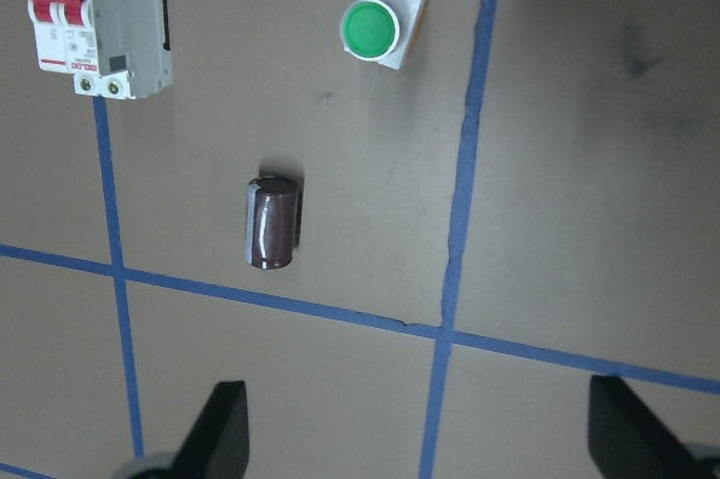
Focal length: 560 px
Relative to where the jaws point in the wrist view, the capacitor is 1.5 inches up.
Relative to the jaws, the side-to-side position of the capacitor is 2.7 inches to the left.
